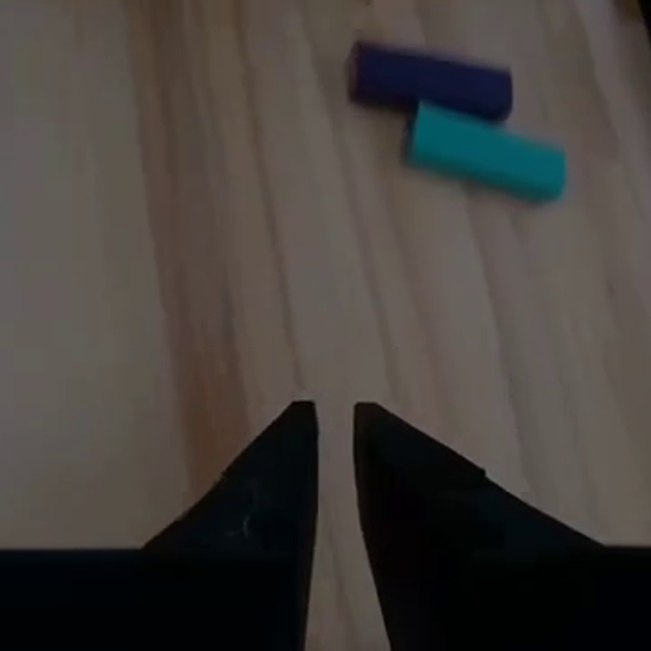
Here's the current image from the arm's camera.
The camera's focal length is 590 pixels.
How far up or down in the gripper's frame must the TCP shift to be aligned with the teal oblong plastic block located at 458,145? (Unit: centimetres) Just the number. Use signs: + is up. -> 4.1
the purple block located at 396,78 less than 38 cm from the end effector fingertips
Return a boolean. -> true
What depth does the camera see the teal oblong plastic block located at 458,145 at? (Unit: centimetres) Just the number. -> 25.8
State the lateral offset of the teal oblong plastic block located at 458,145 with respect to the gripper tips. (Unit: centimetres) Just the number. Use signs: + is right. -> 6.8
